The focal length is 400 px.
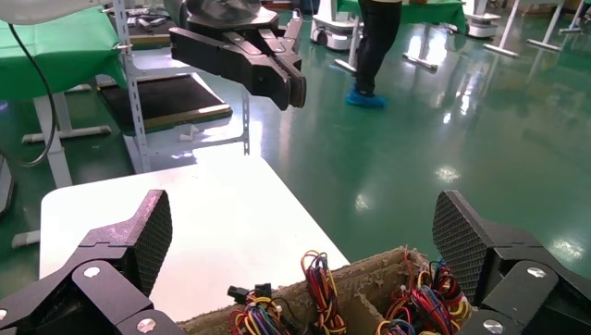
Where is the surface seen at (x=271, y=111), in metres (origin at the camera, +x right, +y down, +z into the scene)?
(-0.180, -0.409, 2.964)

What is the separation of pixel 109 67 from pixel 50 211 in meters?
0.649

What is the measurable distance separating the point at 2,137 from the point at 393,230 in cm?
257.3

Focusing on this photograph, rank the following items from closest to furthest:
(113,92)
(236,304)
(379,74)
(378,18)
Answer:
(236,304) < (113,92) < (378,18) < (379,74)

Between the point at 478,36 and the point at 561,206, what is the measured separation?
3.308 m

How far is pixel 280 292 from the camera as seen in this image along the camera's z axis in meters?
0.416

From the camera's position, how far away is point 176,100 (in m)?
1.878

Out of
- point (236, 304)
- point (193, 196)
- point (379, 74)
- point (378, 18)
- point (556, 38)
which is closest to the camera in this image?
point (236, 304)

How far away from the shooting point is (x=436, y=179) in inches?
89.90

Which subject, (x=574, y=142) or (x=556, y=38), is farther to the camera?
(x=556, y=38)

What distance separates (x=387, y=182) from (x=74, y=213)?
1.667 meters

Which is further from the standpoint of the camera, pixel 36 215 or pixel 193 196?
pixel 36 215

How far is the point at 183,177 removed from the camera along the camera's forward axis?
1078mm

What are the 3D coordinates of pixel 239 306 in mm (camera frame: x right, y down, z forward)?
(-57, 139, 398)

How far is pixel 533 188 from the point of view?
2.273 metres

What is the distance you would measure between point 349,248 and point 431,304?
57.34 inches

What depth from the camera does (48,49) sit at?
1.304m

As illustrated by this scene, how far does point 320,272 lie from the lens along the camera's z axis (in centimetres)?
42.3

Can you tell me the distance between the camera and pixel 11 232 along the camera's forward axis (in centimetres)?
181.7

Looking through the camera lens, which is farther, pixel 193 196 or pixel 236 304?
pixel 193 196

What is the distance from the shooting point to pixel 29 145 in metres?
2.509

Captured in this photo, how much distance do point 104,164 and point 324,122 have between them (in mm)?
1449

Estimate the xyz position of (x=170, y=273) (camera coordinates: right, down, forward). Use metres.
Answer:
(-0.251, 0.213, 0.792)
